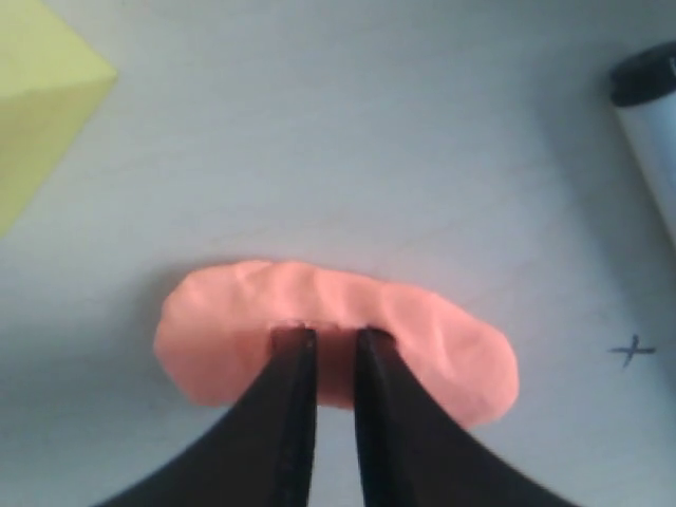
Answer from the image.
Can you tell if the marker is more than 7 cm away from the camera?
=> yep
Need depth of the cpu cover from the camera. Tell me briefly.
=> I can't spot any cpu cover.
